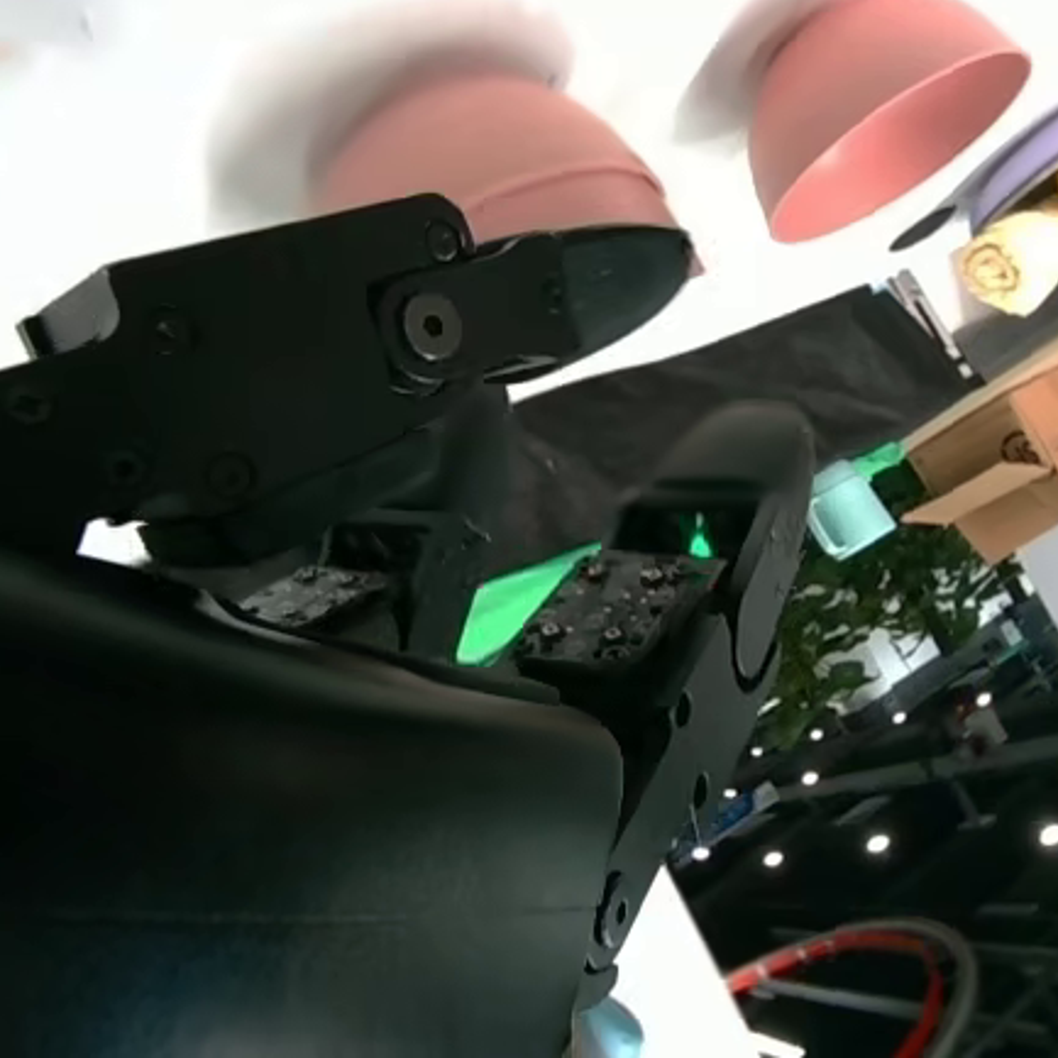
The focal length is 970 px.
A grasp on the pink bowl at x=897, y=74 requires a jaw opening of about 9.6 centimetres.
